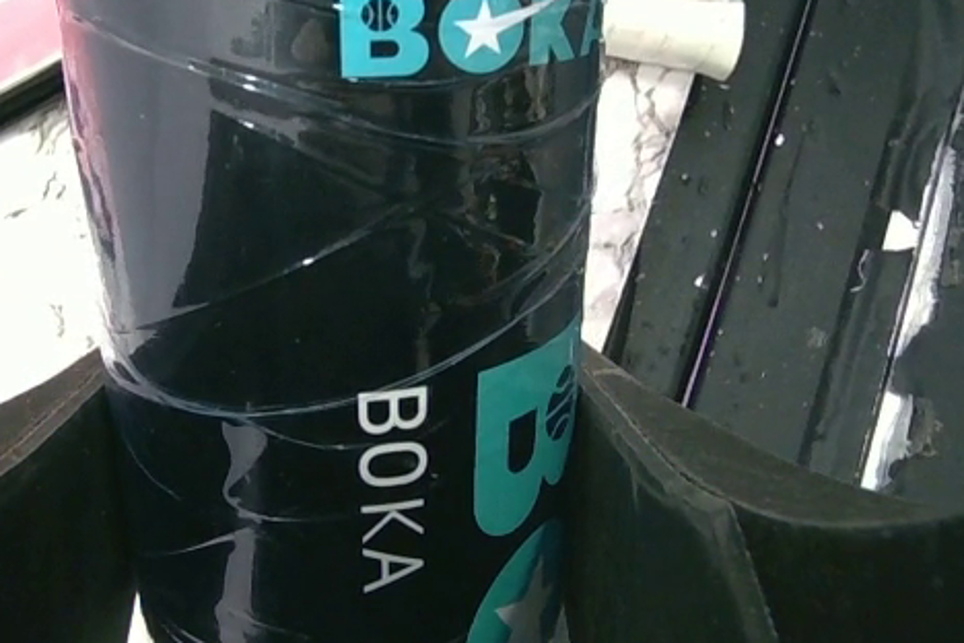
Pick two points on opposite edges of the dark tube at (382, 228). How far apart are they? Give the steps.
True span: about 5.8 cm
Endpoints: (95, 228), (586, 228)
Apparent span = 586 - 95 = 491 px
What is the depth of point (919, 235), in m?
0.299
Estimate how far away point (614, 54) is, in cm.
32.0
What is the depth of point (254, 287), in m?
0.084
